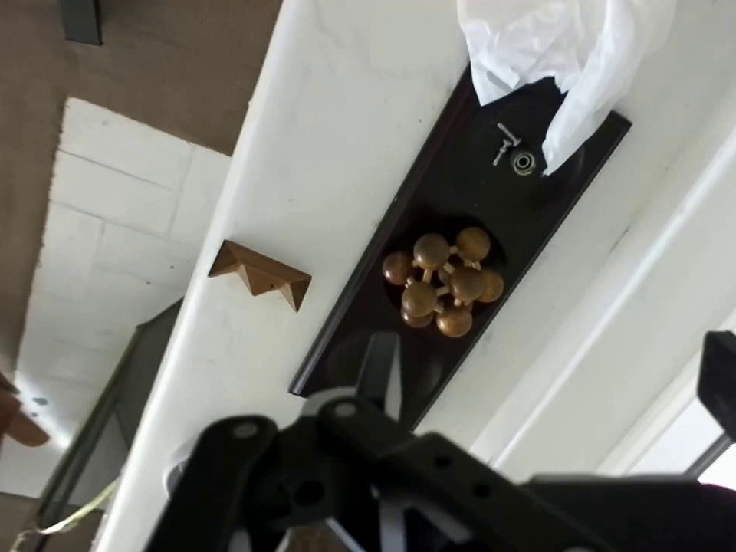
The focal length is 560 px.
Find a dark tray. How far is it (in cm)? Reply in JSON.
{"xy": [459, 192], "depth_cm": 37.4}
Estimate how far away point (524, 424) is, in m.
0.412
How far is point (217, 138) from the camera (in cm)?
146.2
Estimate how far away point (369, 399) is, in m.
0.123
